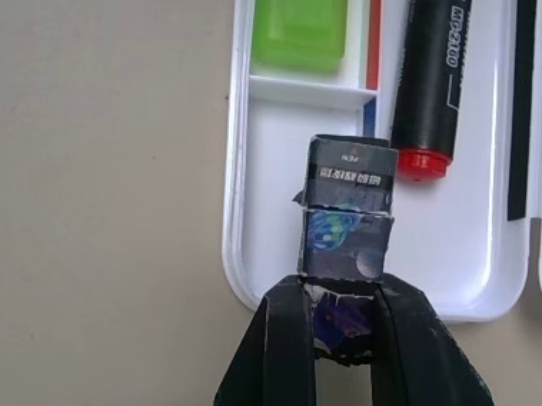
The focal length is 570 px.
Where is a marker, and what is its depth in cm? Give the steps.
Pixel: (425, 119)
Endpoints: (405, 45), (465, 52)
Span in pixels = sqrt((465 - 405)**2 + (52 - 45)**2) = 60 px
True span ~ 1.7 cm
Depth = focal length * true span / span in pixels = 570 * 1.7 / 60 = 16.1 cm
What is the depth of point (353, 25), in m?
0.173
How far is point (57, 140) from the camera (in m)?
0.159
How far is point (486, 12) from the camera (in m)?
0.180
